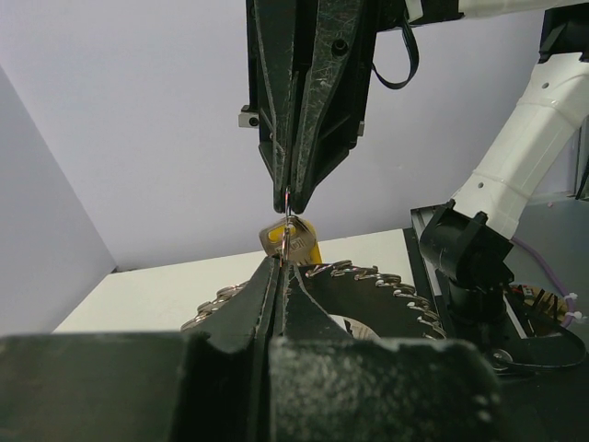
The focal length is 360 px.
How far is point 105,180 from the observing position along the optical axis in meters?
0.824

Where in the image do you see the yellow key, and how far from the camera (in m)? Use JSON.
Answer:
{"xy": [304, 241], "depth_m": 0.164}

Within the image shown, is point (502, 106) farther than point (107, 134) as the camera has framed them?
No

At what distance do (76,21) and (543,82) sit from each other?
0.758 metres

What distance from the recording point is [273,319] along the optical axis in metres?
0.087

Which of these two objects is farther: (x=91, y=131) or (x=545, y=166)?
(x=91, y=131)

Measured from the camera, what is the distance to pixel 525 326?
44.4cm

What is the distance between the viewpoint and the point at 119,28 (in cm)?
65.7

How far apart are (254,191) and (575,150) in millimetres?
595

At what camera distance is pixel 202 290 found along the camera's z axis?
0.705m

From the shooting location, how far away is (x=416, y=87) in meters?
0.629

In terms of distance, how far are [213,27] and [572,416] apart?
726 millimetres

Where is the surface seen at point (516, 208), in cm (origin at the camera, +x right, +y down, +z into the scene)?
(24.0, -1.8, 38.4)

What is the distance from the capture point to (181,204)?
82.2cm

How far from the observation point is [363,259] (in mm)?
654

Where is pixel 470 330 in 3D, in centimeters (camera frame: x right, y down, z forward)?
(22.0, 13.0, 44.3)

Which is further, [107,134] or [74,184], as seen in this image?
[74,184]

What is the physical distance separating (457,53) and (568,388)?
1.658ft
